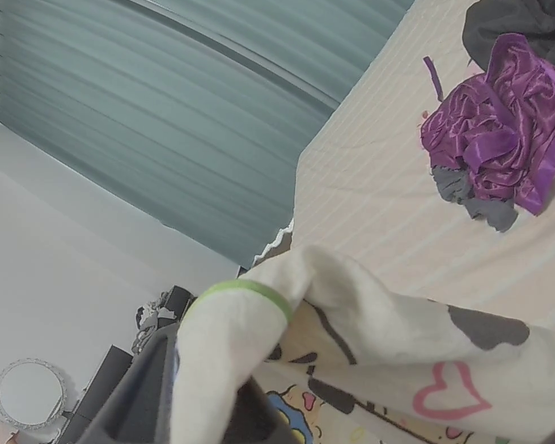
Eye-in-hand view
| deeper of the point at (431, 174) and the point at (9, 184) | point at (9, 184) |
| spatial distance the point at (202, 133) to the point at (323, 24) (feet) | 3.3 |
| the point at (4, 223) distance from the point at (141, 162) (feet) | 4.5 |
